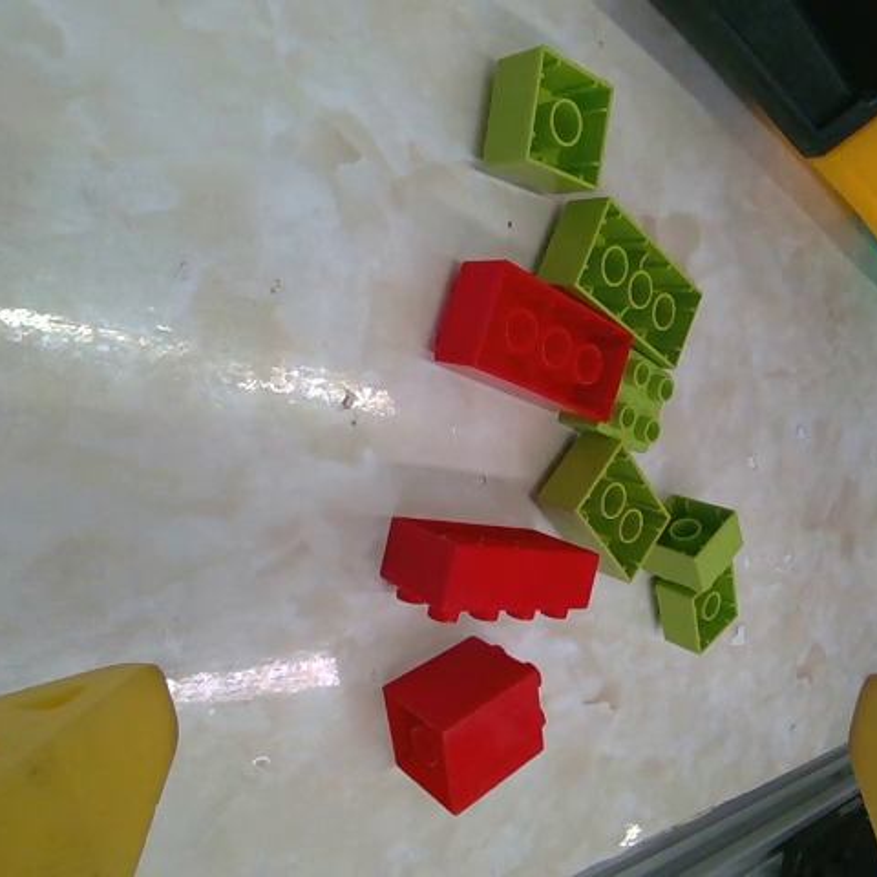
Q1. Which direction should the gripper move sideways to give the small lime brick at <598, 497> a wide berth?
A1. left

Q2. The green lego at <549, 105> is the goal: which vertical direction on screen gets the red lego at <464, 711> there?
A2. up

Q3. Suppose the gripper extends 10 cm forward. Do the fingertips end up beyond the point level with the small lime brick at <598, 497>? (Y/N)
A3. N

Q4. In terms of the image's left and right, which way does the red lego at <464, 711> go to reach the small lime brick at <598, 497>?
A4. right

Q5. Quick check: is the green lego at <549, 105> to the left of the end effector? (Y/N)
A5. N

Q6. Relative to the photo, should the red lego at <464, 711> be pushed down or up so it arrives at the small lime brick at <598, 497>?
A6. up

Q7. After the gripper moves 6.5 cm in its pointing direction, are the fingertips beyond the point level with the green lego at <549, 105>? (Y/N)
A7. N

